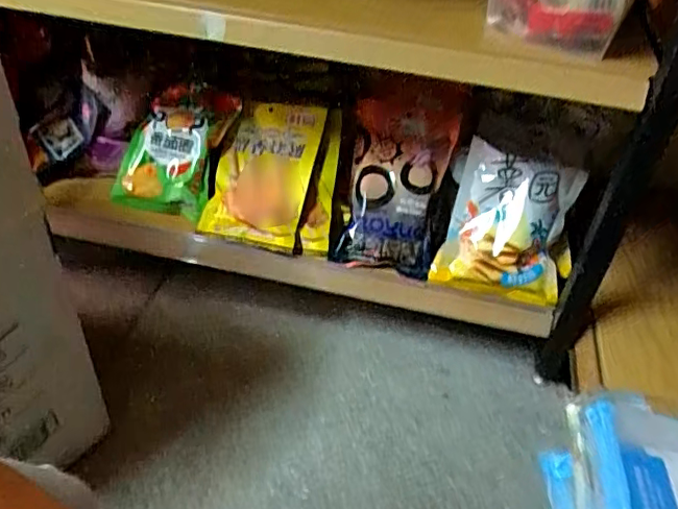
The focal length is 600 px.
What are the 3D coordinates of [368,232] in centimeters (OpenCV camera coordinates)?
(4.3, -3.2, 85.5)

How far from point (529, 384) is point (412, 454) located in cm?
20.9

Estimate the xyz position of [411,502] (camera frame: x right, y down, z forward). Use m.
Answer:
(0.088, 0.302, 0.728)

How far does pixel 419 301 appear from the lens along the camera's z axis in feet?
2.727

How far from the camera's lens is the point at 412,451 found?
0.778m

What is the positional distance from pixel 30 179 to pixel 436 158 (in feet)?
1.790

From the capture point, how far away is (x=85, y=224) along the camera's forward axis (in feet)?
2.800

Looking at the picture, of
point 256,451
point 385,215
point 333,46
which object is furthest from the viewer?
point 385,215

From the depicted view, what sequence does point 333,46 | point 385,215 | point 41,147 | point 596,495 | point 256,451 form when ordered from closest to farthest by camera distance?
point 596,495, point 333,46, point 256,451, point 385,215, point 41,147

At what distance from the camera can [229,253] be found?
86.6cm

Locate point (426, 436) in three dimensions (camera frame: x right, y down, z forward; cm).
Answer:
(11.6, 24.3, 79.8)

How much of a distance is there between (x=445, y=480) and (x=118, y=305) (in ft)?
1.810

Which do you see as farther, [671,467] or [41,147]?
[41,147]

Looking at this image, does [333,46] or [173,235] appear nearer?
[333,46]

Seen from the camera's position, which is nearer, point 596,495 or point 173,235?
point 596,495

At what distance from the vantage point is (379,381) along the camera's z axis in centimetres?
85.4

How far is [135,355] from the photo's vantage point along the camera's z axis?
944 mm

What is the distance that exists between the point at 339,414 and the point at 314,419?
0.114 ft

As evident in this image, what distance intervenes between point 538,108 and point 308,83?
0.363m

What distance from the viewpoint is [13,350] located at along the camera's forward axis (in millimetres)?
551

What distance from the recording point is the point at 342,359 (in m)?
0.886

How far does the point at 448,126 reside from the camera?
86.6 centimetres

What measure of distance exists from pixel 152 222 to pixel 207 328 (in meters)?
0.184
